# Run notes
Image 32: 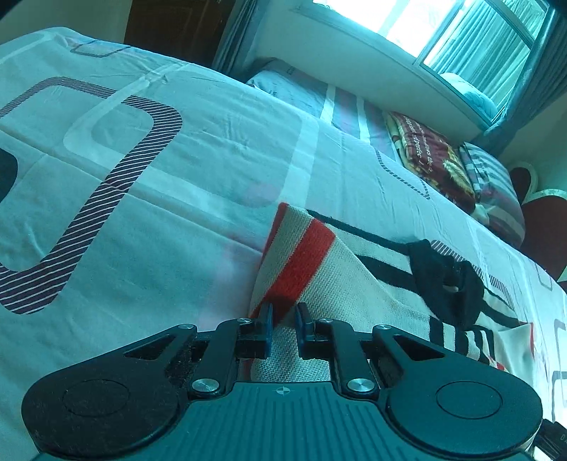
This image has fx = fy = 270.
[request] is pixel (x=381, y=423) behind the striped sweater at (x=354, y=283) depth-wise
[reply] No
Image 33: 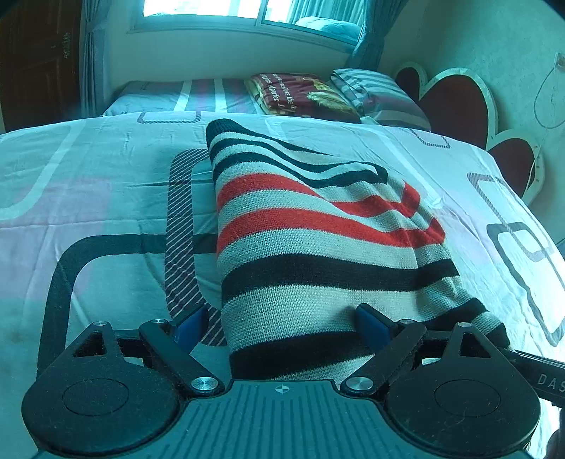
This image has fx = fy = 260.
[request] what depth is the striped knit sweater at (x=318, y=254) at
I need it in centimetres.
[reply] 14
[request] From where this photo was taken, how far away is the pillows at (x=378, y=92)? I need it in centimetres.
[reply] 124
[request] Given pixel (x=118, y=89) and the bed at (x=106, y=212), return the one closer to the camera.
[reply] bed at (x=106, y=212)
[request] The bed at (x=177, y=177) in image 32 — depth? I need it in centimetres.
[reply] 20
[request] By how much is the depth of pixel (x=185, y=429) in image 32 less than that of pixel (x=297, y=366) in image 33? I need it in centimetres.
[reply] 7
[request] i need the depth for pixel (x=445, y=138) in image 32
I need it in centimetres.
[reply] 140
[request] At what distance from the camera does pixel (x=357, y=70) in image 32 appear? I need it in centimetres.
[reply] 138
